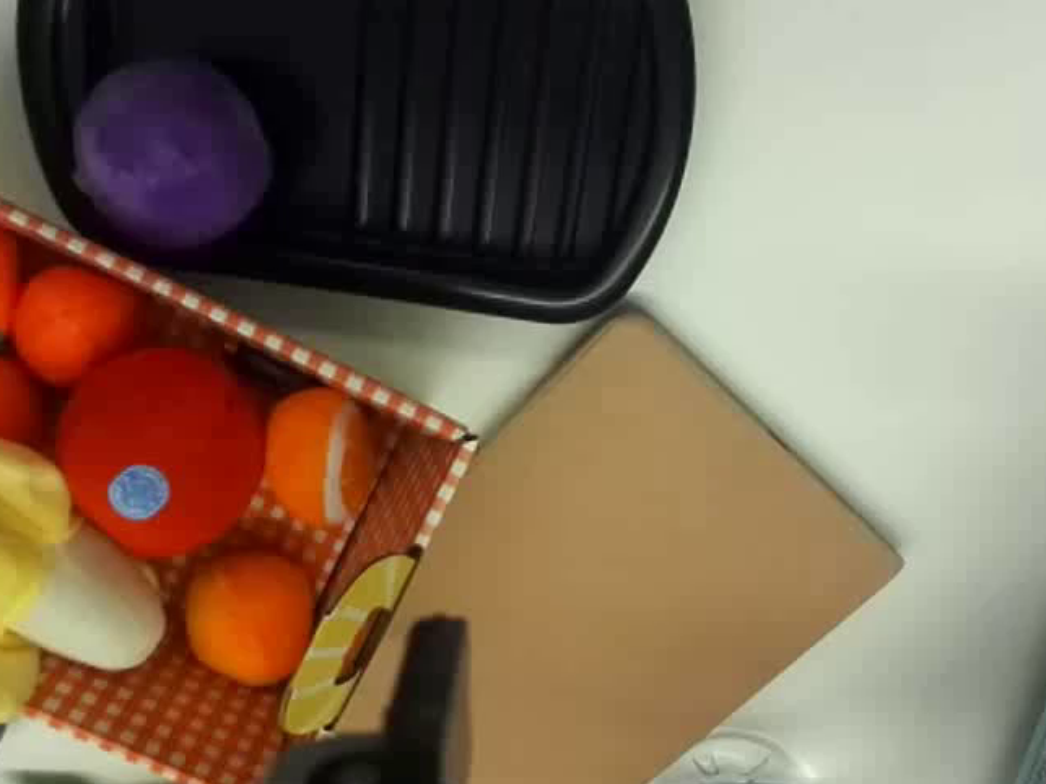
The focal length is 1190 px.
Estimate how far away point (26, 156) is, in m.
0.495
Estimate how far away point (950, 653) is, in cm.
56.3
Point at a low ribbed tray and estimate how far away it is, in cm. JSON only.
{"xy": [485, 100], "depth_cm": 47.0}
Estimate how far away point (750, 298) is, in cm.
50.1
